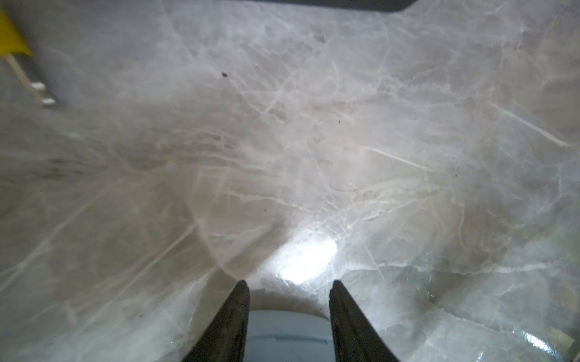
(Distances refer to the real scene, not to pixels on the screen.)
Input: Any idea how far the spot at pixel (180,103) is from the spot at pixel (426,66)? Reply in plain English.
Output: Best guess: 16.6 cm.
Input: Where along the depth axis is the spot at pixel (112,159), counting from the camera? Reply in plain English.
Output: 9.5 cm, roughly.
Input: Do you think the spot at pixel (180,103) or the spot at pixel (315,248) is closer to the camera? Reply in plain English.
Output: The spot at pixel (180,103) is the nearer one.
Input: Compute the depth of the spot at pixel (355,187) in camera coordinates. Reply in plain English.
Output: The depth is 13.6 cm.
Input: Depth to the spot at pixel (397,16), please. Reply in plain English.
Output: I'd estimate 13.7 cm.
Input: Is the spot at pixel (372,308) less than 10 cm from the camera? Yes or no?
Output: No.
